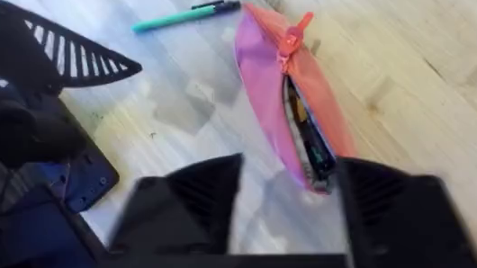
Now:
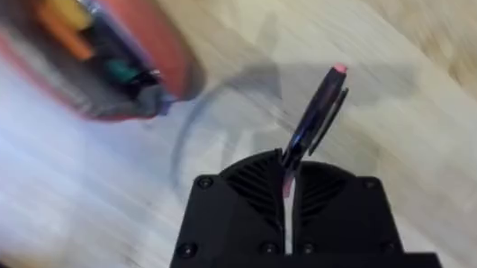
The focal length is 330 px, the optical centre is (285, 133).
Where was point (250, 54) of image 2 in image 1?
[406, 160]
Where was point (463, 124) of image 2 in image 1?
out of view
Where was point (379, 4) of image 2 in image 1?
out of view
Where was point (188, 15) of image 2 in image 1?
[365, 124]
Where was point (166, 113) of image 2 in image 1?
[330, 191]
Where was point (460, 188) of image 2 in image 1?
out of view
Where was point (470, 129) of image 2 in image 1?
out of view
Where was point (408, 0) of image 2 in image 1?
out of view
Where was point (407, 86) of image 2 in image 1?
out of view
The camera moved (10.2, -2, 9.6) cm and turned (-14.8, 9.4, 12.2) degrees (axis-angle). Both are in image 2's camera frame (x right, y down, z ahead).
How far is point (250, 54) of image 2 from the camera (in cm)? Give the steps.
Match in image 1: (406, 160)
Lens distortion: small
Without the rotation = (406, 160) rotated by (14.8, -9.4, -12.2) degrees = (343, 55)
Shift in x = 343 - 250 = 93 px
Pixels from centre = 343 - 285 = 58 px
Depth = (focal length * move right - pixels from centre * move ahead) / shift = (330 * 10.2 - 58 * 9.6) / 93 = (3366 - 556.8) / 93 = 2809.2 / 93 = 30.2 cm
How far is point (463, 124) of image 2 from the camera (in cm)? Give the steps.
Match in image 1: out of view, so can't triangulate
Depth by eye ≈ 32.6 cm
